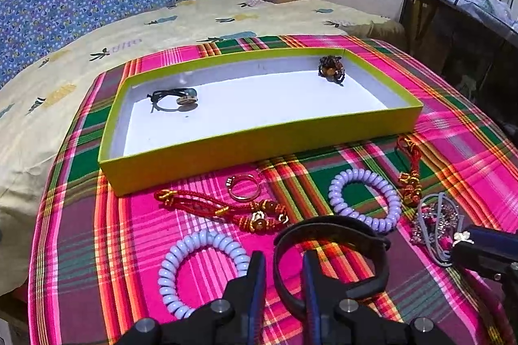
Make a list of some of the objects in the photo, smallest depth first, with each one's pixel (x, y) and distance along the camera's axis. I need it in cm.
1. light blue coil hair tie: [168, 272]; 12.0 cm
2. black wristband: [358, 236]; 13.8 cm
3. red braided bracelet: [266, 215]; 15.4 cm
4. gold ring: [231, 181]; 17.0 cm
5. red braided bracelet: [410, 192]; 17.1 cm
6. purple coil hair tie: [367, 177]; 17.7 cm
7. black cord bracelet: [187, 97]; 22.2 cm

